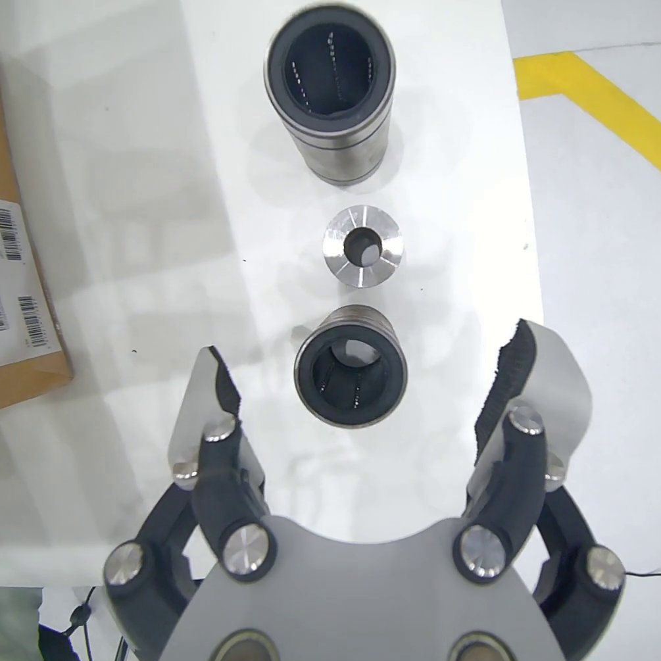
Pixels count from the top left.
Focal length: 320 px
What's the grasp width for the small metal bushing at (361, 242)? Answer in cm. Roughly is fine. around 4 centimetres
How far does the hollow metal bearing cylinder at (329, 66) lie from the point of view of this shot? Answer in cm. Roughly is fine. around 14 centimetres
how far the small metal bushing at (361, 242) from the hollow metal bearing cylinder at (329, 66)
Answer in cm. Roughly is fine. around 8 centimetres
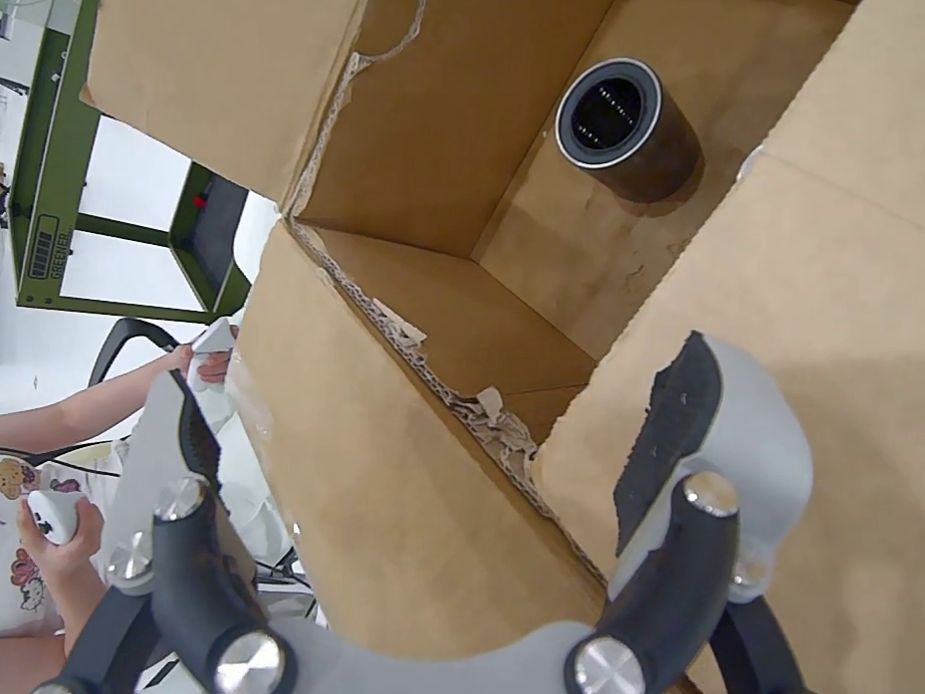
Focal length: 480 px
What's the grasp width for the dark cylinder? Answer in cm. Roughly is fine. around 5 centimetres
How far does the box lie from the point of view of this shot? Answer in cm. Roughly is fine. around 8 centimetres
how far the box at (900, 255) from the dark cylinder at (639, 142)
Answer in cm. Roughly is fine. around 14 centimetres
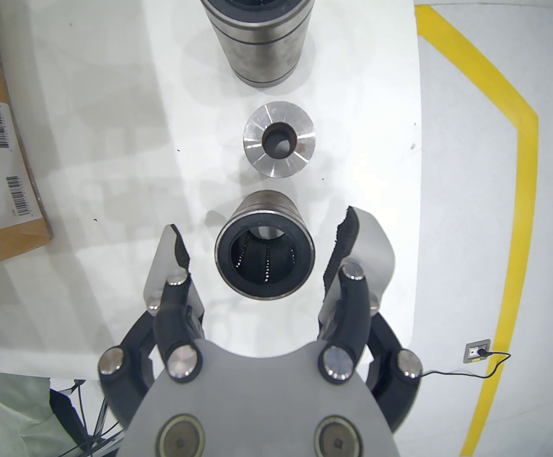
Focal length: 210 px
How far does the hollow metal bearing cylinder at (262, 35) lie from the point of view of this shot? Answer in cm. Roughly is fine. around 8 centimetres
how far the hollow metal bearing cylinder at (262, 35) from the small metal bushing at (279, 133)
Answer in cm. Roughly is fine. around 4 centimetres
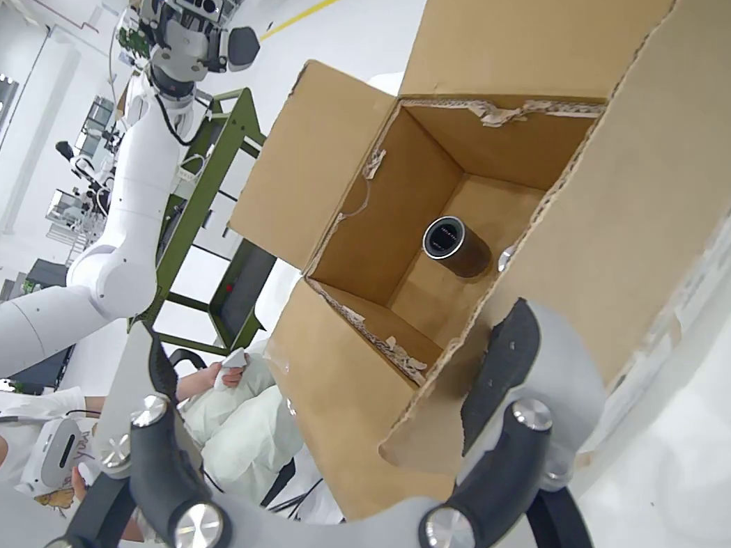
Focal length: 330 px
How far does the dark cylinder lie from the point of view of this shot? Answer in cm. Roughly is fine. around 37 centimetres
